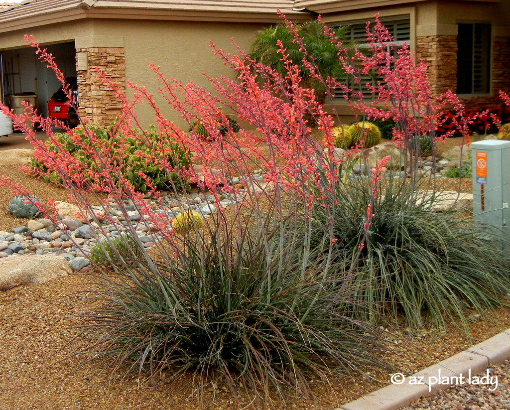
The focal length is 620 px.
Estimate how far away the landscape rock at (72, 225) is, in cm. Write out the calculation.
Edge pixels: (63, 224), (82, 224)
True size ≈ 26.3 cm
Size in the image = 82 − 63 = 19 px
Depth = focal length × true size / size in the image = 620 × 26.3 / 19 = 858.2 cm
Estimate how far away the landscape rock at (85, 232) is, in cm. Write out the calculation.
Edge pixels: (74, 232), (94, 232)
True size ≈ 25.3 cm
Size in the image = 94 − 74 = 20 px
Depth = focal length × true size / size in the image = 620 × 25.3 / 20 = 784.3 cm
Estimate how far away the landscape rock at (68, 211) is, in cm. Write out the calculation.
Edge pixels: (55, 207), (79, 211)
True size ≈ 36.6 cm
Size in the image = √((79 − 55)² + (211 − 207)²) = 24 px
Depth = focal length × true size / size in the image = 620 × 36.6 / 24 = 945.5 cm
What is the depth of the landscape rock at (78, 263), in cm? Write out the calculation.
Edge pixels: (70, 267), (87, 258)
True size ≈ 18.6 cm
Size in the image = √((87 − 70)² + (267 − 258)²) = 19 px
Depth = focal length × true size / size in the image = 620 × 18.6 / 19 = 606.9 cm
